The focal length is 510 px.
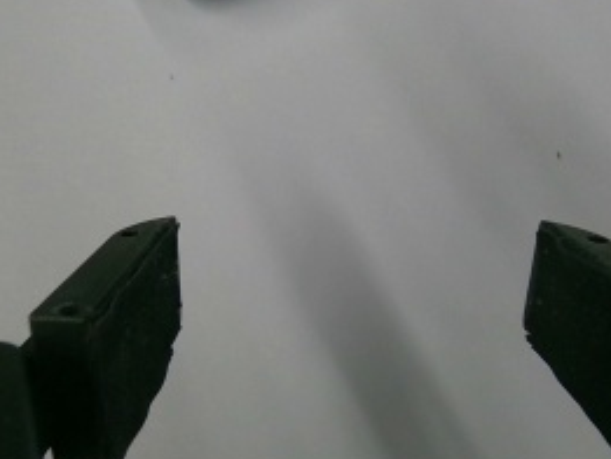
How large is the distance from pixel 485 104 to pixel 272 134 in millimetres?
74

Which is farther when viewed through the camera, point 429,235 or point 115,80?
point 115,80

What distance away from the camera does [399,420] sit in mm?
158

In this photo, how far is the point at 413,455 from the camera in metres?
0.156

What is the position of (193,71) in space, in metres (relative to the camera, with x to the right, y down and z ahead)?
(-0.041, -0.059, 0.186)

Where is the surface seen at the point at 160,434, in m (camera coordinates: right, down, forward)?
(-0.046, 0.065, 0.164)

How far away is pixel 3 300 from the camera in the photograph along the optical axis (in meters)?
0.178

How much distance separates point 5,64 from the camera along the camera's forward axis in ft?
0.643

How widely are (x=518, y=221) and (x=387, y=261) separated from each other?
44mm

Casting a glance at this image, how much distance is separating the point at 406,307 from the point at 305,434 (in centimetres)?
5.0

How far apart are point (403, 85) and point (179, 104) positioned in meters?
0.081

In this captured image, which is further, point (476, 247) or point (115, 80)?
point (115, 80)

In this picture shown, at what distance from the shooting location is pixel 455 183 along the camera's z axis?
0.554 ft

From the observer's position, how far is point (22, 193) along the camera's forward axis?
184 mm

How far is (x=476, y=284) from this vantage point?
163 millimetres

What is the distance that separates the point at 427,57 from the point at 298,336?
0.347 ft

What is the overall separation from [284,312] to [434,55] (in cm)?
10.3

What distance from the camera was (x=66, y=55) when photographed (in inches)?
7.62

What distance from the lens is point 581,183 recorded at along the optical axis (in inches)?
6.50

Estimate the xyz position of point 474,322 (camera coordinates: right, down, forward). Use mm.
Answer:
(53, 29, 161)
